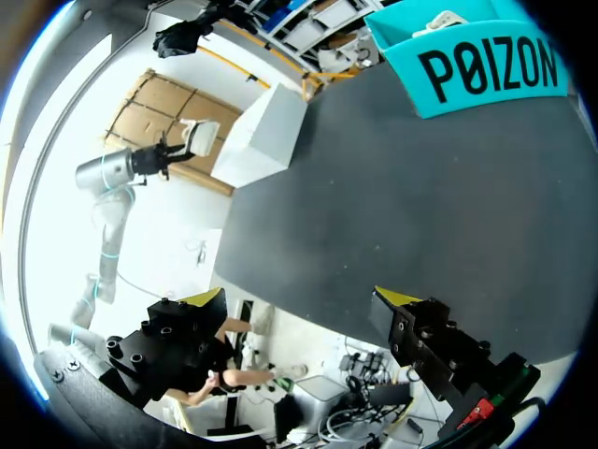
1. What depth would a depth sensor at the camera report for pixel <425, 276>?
21.6 cm
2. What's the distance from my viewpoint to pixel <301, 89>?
200.3 cm
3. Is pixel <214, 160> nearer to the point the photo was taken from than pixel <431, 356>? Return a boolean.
False
